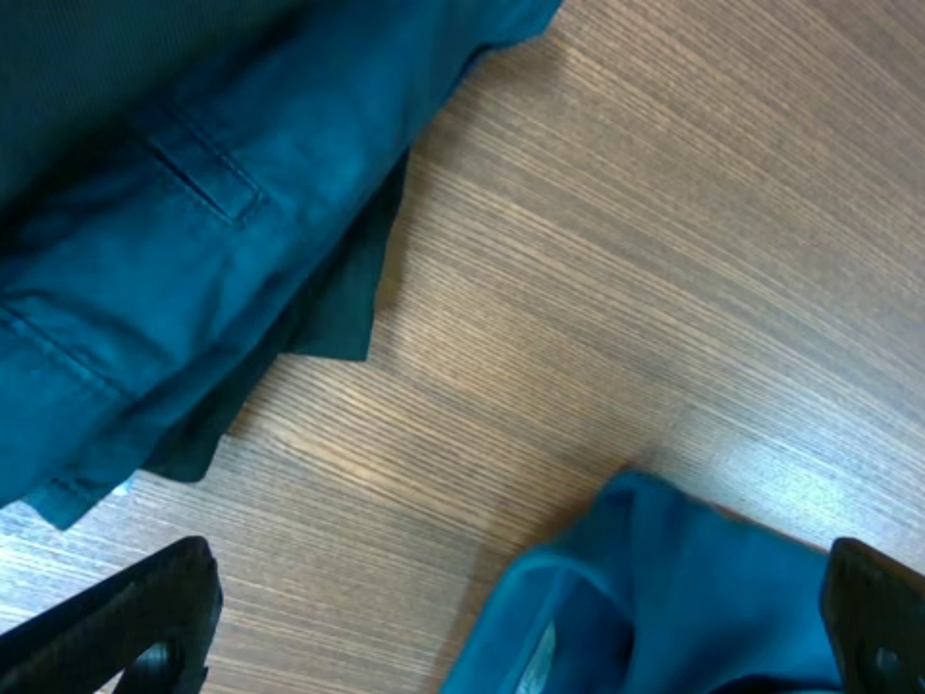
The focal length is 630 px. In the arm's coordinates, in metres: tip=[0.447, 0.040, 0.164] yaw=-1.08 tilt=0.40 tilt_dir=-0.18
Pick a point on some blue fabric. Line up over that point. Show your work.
Blue fabric: pixel (72, 353)
Spot straight below the gripper: (417, 367)
Gap right in the image ≈ -0.094 m
Gap up in the image ≈ 0.022 m
Image right, in the arm's axes = (cos(yaw), sin(yaw)) = (cos(-1.08), sin(-1.08)) = (0.471, -0.882)
Image up, in the arm's axes = (-sin(yaw), cos(yaw)) = (0.882, 0.471)
Move = gap right * image right + gap up * image up = -0.094 * (0.471, -0.882) + 0.022 * (0.882, 0.471) = (-0.025, 0.093) m
Target = tip + move = (0.447, 0.040) + (-0.025, 0.093) = (0.422, 0.133) m
Distance to move = sqrt((-0.025)^2 + 0.093^2) = 0.096 m
Lined up already (within 0.02 m)? 0.096 >= 0.02, so no
